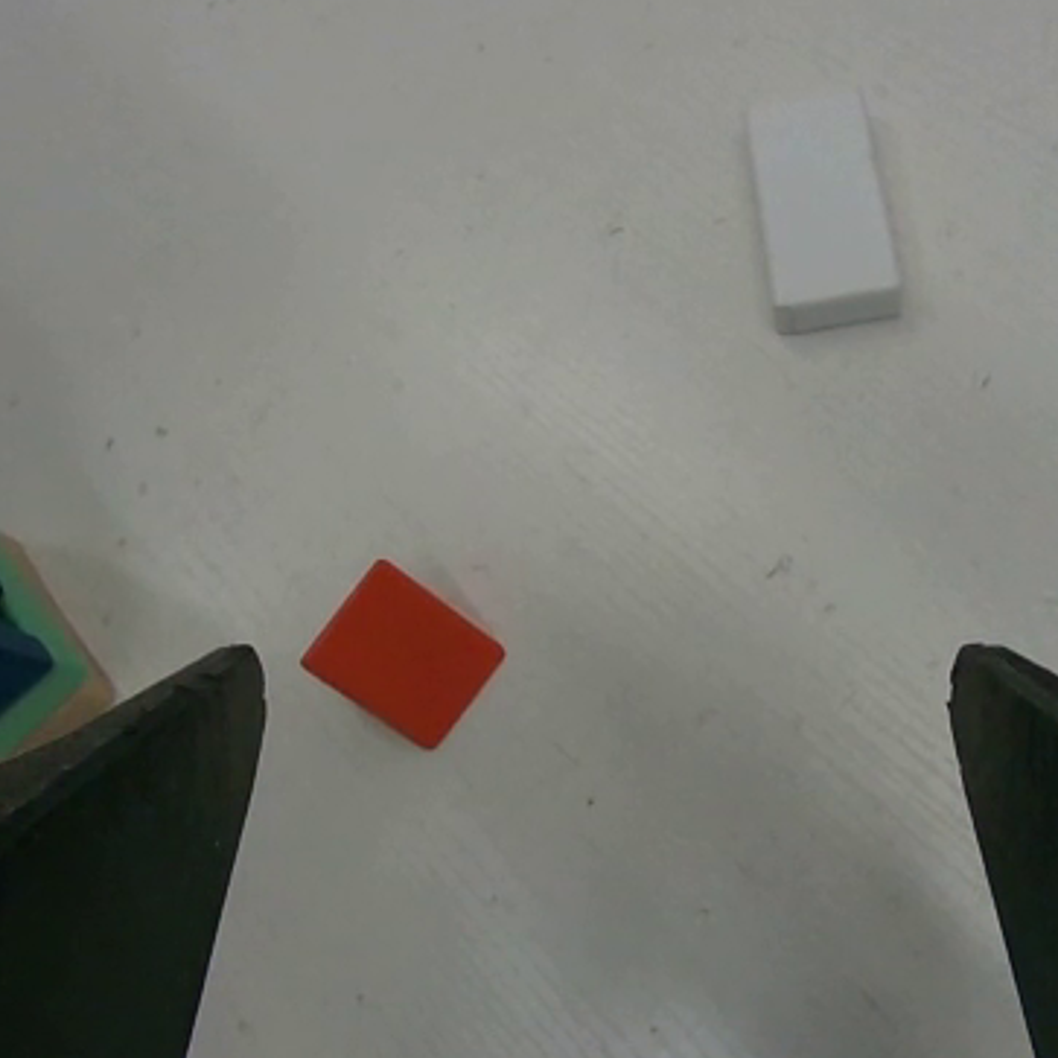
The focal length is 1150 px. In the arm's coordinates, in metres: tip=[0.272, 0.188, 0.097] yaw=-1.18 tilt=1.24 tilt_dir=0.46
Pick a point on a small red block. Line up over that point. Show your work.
Small red block: at (397, 651)
Where the gripper would land: (713, 762)
Error right in the image ~ -0.069 m
Error up in the image ~ 0.024 m
Image right, in the arm's axes = (cos(yaw), sin(yaw)) = (cos(-1.18), sin(-1.18)) = (0.381, -0.925)
Image up, in the arm's axes = (-sin(yaw), cos(yaw)) = (0.925, 0.381)
Move = error right * image right + error up * image up = -0.069 * (0.381, -0.925) + 0.024 * (0.925, 0.381) = (-0.004, 0.073) m
Goal = tip + move = (0.272, 0.188) + (-0.004, 0.073) = (0.268, 0.261) m
Length of the move = sqrt((-0.004)**2 + 0.073**2) = 0.073 m
Already lined up (within 0.02 m)? 0.073 >= 0.02, so no
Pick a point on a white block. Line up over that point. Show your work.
White block: at (811, 147)
Where the gripper would land: (713, 762)
Error right in the image ~ 0.029 m
Error up in the image ~ 0.150 m
Image right, in the arm's axes = (cos(yaw), sin(yaw)) = (cos(-1.18), sin(-1.18)) = (0.381, -0.925)
Image up, in the arm's axes = (-sin(yaw), cos(yaw)) = (0.925, 0.381)
Move = error right * image right + error up * image up = 0.029 * (0.381, -0.925) + 0.150 * (0.925, 0.381) = (0.150, 0.030) m
Goal = tip + move = (0.272, 0.188) + (0.150, 0.030) = (0.422, 0.218) m
Length of the move = sqrt(0.150**2 + 0.030**2) = 0.153 m
Already lined up (within 0.02 m)? 0.153 >= 0.02, so no
